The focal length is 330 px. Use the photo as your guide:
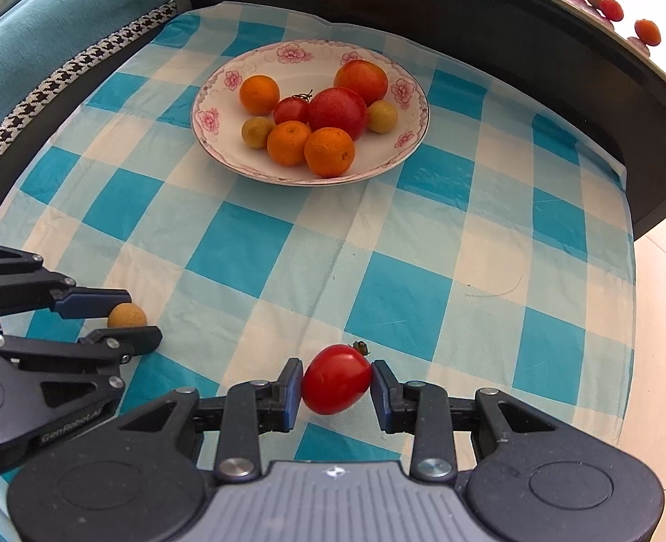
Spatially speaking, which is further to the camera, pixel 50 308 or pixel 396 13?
pixel 396 13

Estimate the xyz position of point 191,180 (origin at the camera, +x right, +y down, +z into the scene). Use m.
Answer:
(-0.110, -0.071, 0.238)

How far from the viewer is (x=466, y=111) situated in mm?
282

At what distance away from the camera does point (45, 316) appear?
185mm

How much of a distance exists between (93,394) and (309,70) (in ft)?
1.004

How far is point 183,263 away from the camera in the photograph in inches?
8.32

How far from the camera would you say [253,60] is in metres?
0.261

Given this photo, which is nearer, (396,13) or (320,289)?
(320,289)

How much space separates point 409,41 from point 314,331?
286 millimetres

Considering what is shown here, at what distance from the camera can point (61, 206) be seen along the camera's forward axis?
0.220 meters

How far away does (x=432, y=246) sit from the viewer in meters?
0.223

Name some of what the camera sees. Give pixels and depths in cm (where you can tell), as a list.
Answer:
- teal sofa (39, 44)
- floor (661, 337)
- red tomato (336, 379): 13.2 cm

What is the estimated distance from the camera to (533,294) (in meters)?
0.208

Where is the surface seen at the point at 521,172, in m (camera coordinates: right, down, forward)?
(0.166, -0.089, 0.254)

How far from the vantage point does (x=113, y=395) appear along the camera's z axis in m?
0.106

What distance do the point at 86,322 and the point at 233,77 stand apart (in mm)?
233

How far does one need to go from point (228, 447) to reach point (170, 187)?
22.7 cm

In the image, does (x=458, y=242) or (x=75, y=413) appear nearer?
(x=75, y=413)
